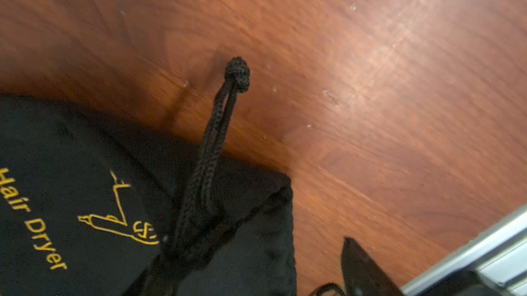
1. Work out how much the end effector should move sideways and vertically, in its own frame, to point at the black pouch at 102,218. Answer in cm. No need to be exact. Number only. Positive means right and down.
-11, 4
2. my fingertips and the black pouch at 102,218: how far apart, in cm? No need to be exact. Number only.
13
